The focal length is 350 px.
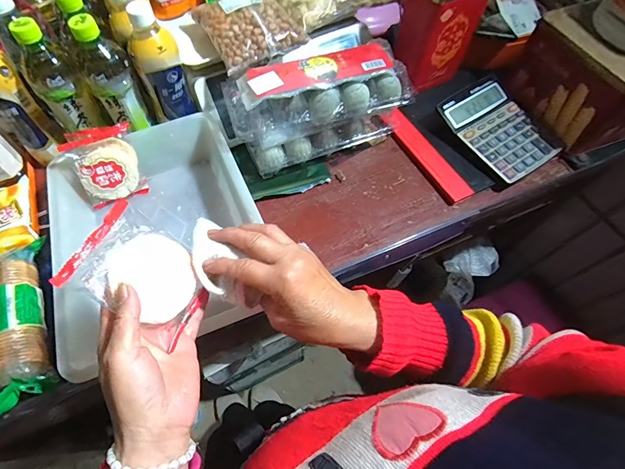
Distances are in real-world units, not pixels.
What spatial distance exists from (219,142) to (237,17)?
0.191m

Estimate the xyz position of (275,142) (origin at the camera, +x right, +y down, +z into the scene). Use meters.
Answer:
(-0.056, -0.134, 0.512)

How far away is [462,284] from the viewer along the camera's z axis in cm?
87.5

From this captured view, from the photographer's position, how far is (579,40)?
539mm

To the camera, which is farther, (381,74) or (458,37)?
(458,37)

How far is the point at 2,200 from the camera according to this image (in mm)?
483

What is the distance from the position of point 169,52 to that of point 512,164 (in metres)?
0.519

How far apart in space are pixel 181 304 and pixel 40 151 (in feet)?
1.441

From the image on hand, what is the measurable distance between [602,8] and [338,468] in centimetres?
68.0

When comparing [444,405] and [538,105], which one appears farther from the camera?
[538,105]

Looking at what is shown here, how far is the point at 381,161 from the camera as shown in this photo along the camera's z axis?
1.919ft

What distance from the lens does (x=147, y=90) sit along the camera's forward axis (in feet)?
1.628

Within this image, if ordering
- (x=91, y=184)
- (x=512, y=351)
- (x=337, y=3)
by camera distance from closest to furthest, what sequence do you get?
(x=512, y=351) < (x=91, y=184) < (x=337, y=3)

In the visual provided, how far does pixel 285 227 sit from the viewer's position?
51.6 cm

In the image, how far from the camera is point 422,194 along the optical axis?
557 mm

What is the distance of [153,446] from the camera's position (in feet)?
0.768

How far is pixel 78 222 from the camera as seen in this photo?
471 mm

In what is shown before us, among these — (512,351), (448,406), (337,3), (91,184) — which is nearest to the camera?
(448,406)

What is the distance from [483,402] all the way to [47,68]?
595 mm

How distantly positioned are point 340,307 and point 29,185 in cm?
53.0

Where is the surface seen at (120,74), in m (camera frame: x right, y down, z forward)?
(-0.262, -0.218, 0.457)

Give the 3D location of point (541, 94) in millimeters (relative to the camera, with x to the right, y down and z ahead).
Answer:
(360, -223, 601)

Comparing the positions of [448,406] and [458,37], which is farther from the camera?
[458,37]
